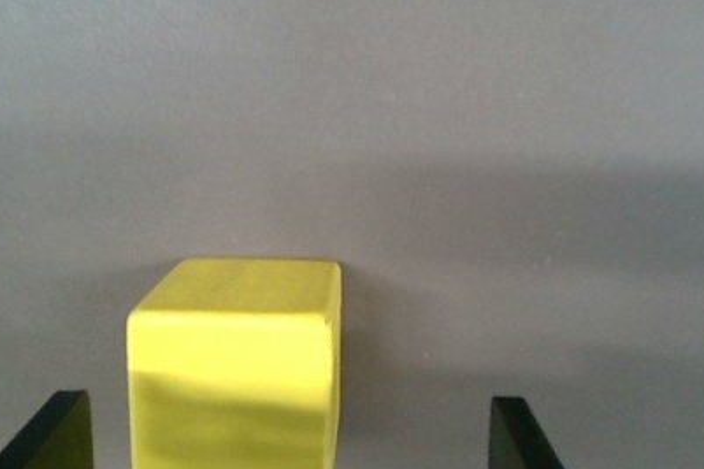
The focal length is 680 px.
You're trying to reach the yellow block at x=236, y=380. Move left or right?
Left.

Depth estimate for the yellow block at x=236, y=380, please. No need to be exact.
Approx. 16 centimetres.

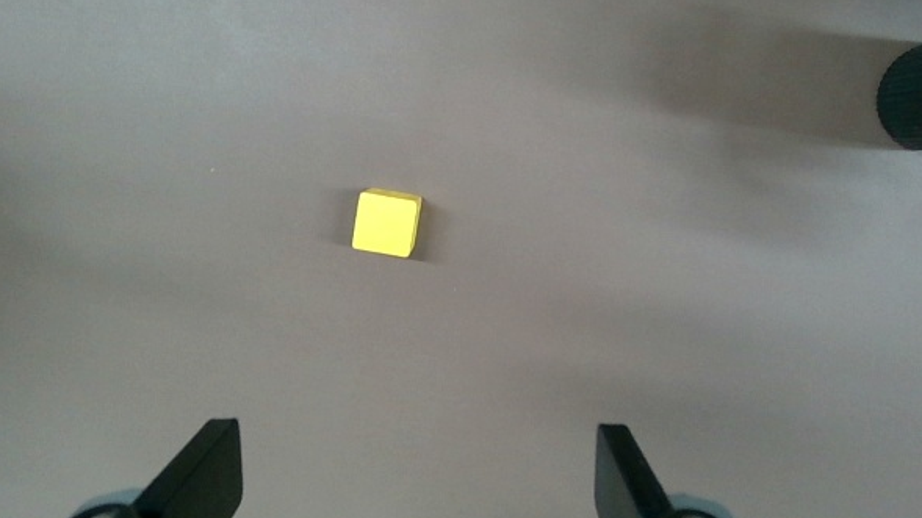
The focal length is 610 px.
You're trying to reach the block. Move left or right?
Left.

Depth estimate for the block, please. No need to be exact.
Approx. 51 centimetres.

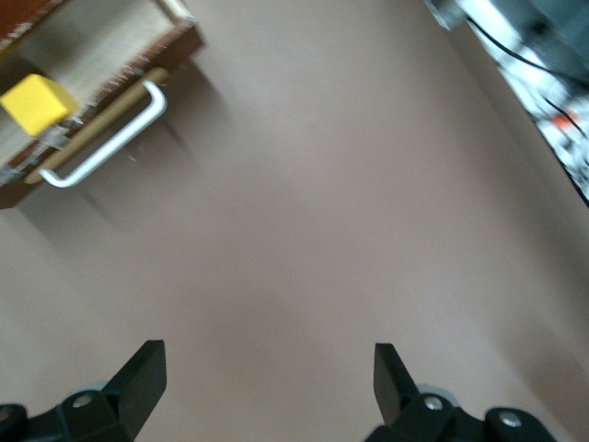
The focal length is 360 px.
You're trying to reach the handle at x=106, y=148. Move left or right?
Left.

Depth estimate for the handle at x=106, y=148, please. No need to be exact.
Approx. 42 centimetres.

